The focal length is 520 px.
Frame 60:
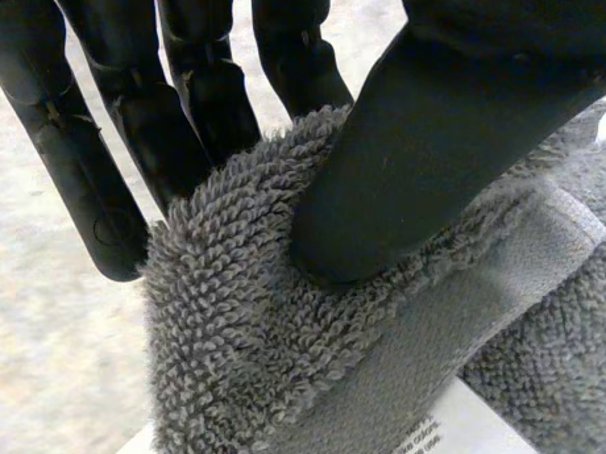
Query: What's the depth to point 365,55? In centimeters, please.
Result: 84.4
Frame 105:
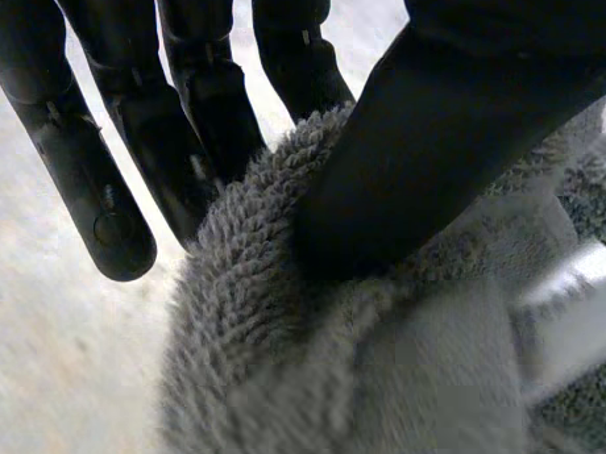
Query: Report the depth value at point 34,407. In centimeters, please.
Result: 57.5
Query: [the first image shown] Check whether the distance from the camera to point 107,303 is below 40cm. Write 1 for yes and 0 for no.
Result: 0
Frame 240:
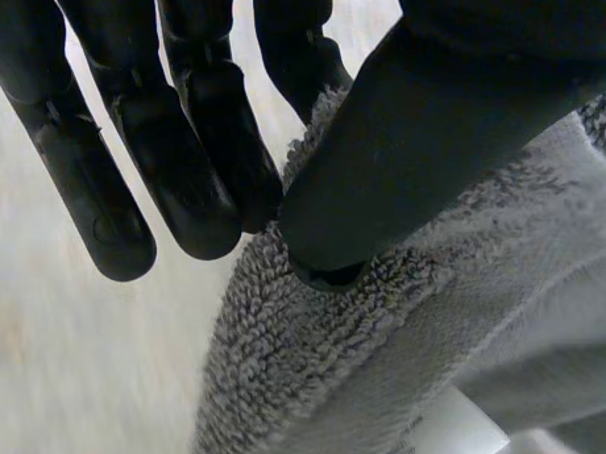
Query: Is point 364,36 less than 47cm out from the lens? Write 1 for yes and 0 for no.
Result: 0
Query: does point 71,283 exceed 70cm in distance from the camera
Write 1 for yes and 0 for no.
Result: 0
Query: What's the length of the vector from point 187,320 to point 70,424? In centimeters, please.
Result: 14.7
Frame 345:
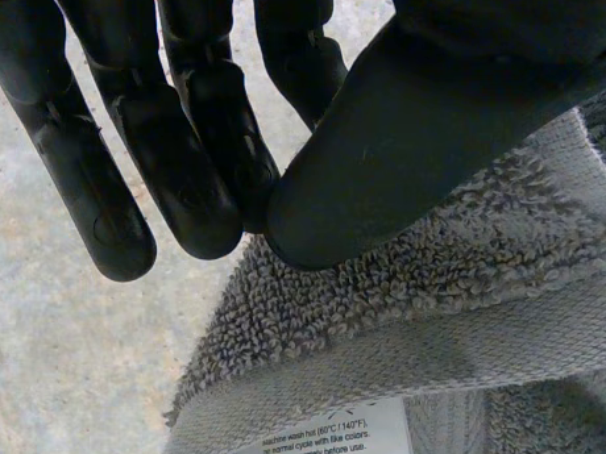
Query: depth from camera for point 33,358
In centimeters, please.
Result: 55.3
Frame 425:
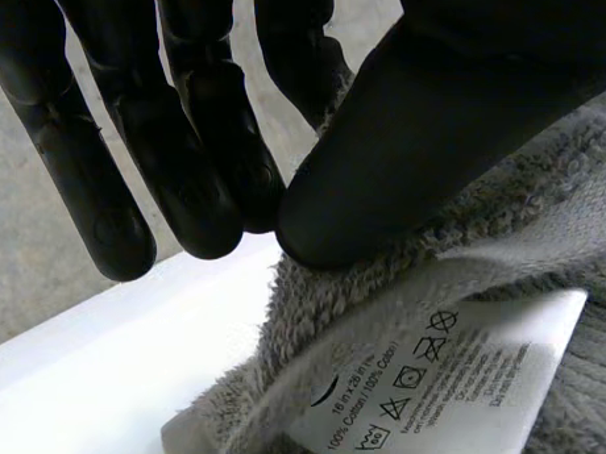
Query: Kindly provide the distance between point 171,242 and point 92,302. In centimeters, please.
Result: 10.4
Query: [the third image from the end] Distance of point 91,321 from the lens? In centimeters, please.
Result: 48.9
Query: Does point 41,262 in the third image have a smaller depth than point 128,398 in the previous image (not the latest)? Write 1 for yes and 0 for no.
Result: 1
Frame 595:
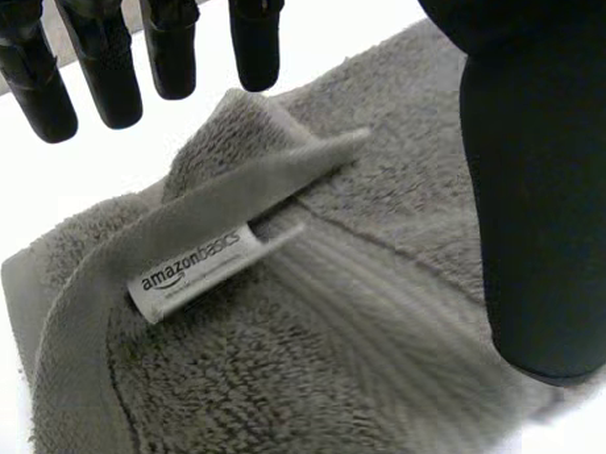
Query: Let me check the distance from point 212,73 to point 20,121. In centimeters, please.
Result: 17.8
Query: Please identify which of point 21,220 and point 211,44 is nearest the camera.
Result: point 21,220
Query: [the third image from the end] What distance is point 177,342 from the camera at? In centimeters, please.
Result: 59.7
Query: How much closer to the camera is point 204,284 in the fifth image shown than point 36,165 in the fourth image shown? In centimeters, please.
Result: 13.1
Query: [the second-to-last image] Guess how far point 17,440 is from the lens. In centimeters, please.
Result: 31.4
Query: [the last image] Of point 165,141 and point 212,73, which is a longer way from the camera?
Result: point 212,73
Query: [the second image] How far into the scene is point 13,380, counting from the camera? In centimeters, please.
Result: 59.0
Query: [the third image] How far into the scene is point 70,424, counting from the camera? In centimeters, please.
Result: 44.9
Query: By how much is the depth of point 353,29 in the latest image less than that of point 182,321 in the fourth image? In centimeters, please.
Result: 13.1
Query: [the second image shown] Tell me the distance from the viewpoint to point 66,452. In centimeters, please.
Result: 55.2
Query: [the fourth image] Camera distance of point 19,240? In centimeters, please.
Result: 57.2
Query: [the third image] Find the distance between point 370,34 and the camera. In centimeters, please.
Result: 77.1
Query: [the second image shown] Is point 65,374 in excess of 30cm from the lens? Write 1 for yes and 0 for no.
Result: 1
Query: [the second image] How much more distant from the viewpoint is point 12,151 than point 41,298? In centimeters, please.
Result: 13.5
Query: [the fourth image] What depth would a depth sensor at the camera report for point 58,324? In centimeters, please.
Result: 56.6
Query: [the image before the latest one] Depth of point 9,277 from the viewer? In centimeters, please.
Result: 48.6
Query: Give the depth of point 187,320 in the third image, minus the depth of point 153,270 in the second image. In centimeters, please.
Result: -16.9
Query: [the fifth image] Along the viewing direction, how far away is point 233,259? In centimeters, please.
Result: 49.3
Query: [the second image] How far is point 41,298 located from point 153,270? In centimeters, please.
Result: 15.0
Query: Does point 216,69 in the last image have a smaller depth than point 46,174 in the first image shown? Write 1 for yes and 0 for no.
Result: 1
